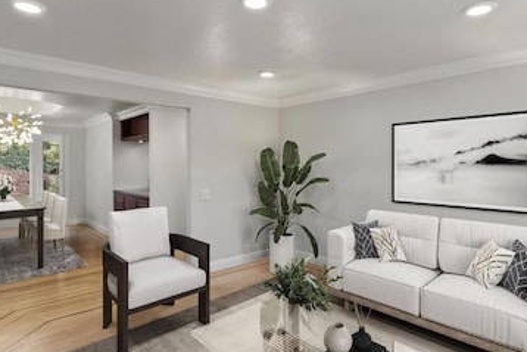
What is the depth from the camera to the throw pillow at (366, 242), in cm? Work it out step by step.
Edges: (365, 222), (365, 258)
True size across the view ≈ 37.7 cm
Size in the image = 258 − 222 = 36 px
Focal length ≈ 330 px
Depth = focal length × true size ÷ size in the image = 330 × 37.7 ÷ 36 = 345.6 cm
